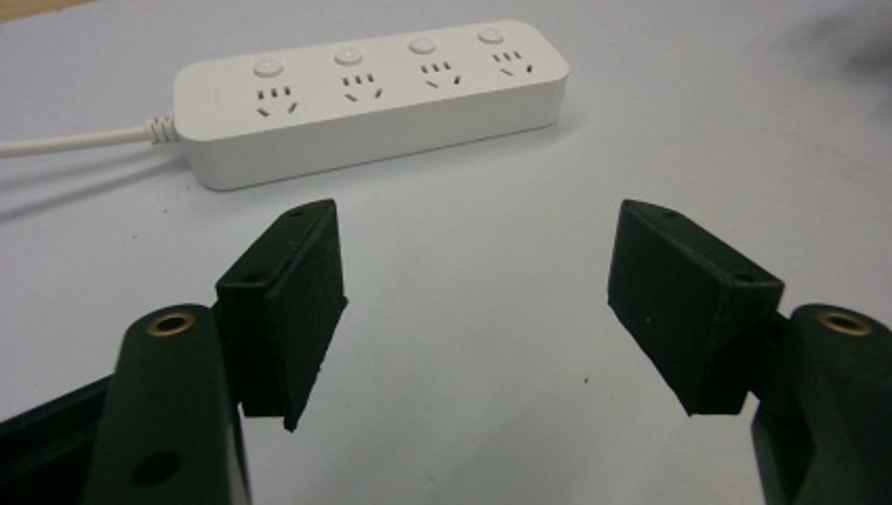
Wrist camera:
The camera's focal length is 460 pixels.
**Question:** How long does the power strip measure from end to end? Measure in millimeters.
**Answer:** 199 mm

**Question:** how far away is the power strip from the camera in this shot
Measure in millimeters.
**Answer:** 216 mm

